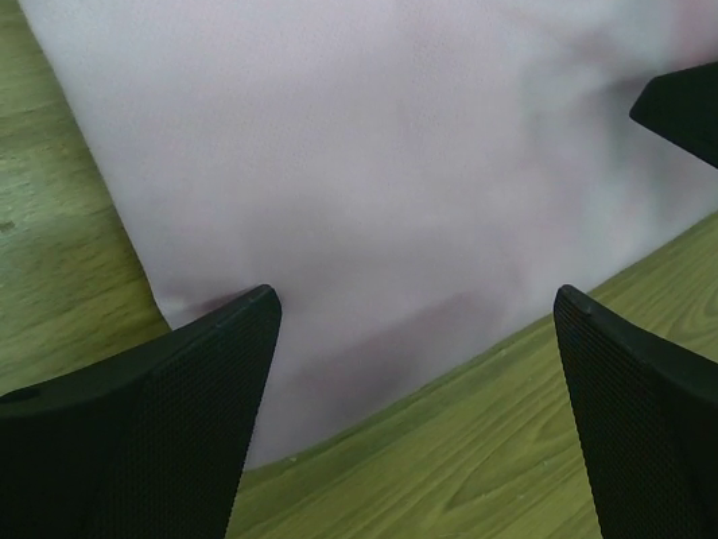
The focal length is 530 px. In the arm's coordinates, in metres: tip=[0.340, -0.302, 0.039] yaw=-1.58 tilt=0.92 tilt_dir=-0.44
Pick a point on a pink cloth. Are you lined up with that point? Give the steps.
Pink cloth: at (354, 107)
Going straight down, the gripper lands at: (380, 286)
Gap right in the image ≈ -0.010 m
Gap up in the image ≈ 0.055 m
Image right, in the arm's axes = (cos(yaw), sin(yaw)) = (cos(-1.58), sin(-1.58)) = (-0.009, -1.000)
Image up, in the arm's axes = (-sin(yaw), cos(yaw)) = (1.000, -0.009)
Move = gap right * image right + gap up * image up = -0.010 * (-0.009, -1.000) + 0.055 * (1.000, -0.009) = (0.055, 0.010) m
Goal = tip + move = (0.340, -0.302) + (0.055, 0.010) = (0.395, -0.292) m
Distance to move = sqrt(0.055^2 + 0.010^2) = 0.056 m
Lined up (within 0.02 m)? 0.056 >= 0.02, so no
